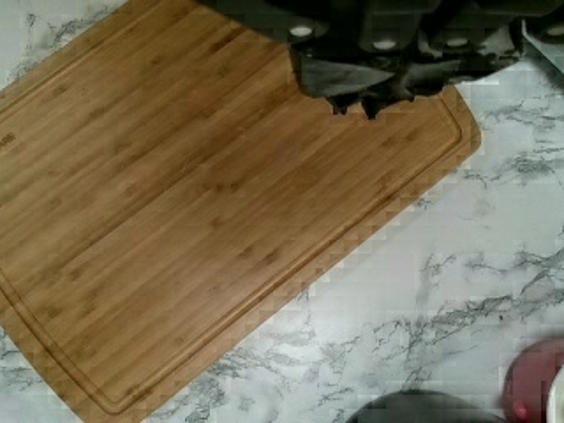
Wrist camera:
[request] is the board at (170, 203) closer than 24 cm to the camera
Answer yes or no.
[reply] No
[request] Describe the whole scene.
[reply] A wooden cutting board with a groove around its edge lies at an angle on a white surface with grey marble veins. A black gripper reaches in from the top of the view. A dark rounded object and a red and white object are partly visible at the bottom right.
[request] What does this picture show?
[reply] A black gripper is held above a wooden cutting board on a marble-patterned surface.
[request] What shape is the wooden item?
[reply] Rectangular with rounded corners
[request] Please estimate how far the spot at pixel (353, 168) lies from the board at (170, 203).
[reply] ~15.6 cm
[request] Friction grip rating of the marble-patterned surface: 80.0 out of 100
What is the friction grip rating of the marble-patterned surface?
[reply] The marble-patterned surface has a friction grip rating of 80.0 out of 100.
